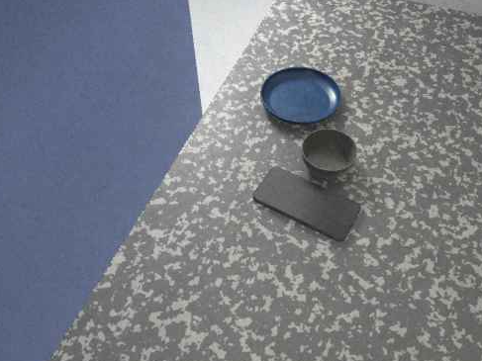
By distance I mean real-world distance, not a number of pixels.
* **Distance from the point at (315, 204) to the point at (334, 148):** 119 millimeters
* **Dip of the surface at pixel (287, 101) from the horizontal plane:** 0 deg
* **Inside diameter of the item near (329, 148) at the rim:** 82 millimeters
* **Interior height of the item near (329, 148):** 32 millimeters
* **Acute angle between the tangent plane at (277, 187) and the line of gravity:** 90 deg
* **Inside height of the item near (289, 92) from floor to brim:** 16 millimeters
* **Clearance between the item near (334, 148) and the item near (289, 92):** 33 millimeters
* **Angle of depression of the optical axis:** 53 deg
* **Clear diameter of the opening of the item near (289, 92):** 136 millimeters
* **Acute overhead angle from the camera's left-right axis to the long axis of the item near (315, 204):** 31 deg
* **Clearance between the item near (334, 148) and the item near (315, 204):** 13 millimeters
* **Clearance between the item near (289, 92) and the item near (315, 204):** 90 millimeters
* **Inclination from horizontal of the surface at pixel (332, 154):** 1 deg
